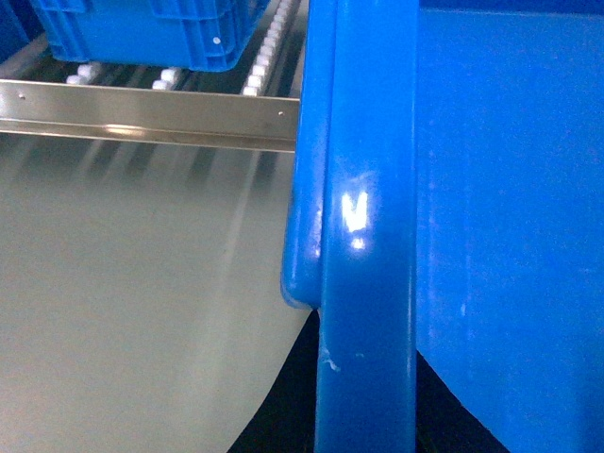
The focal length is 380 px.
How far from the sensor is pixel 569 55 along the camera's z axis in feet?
0.784

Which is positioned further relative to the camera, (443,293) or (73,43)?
(73,43)

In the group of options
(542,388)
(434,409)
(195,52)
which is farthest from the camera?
(195,52)

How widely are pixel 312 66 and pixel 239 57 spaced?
68.0 cm

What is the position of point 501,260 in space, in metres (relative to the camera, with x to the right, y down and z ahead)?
(0.108, 0.014, 0.214)

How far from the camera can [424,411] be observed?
0.062 m

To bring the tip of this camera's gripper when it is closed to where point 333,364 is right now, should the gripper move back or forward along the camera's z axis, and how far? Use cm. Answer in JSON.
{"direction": "back", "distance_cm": 3.9}

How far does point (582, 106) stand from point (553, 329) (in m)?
0.139

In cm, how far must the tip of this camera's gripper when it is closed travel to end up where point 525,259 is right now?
16.0

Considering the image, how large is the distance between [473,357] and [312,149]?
17.7 centimetres

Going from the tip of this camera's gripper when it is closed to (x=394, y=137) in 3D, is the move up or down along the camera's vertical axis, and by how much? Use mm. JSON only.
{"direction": "up", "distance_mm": 40}

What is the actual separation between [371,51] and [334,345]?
52 mm

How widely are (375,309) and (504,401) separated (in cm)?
17.5

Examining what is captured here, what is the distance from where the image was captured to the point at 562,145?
228 millimetres

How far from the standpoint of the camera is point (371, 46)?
2.71 inches

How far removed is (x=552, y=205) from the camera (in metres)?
0.219

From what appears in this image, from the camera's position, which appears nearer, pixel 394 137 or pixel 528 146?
pixel 394 137

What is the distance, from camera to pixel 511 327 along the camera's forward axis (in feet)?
0.680

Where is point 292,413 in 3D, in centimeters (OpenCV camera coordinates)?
(-0.3, 2.9, 6.2)

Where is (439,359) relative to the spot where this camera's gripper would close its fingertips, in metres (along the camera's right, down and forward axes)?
(0.061, 0.044, 0.102)

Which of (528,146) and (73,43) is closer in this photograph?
(528,146)

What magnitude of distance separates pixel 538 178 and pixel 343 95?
0.661 ft

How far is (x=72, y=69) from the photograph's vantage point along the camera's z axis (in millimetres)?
703

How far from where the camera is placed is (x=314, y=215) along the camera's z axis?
0.234ft

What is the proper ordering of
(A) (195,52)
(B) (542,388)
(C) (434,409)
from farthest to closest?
1. (A) (195,52)
2. (B) (542,388)
3. (C) (434,409)

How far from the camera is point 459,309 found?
0.687ft

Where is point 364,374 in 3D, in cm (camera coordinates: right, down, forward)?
(0.9, 2.2, 6.0)
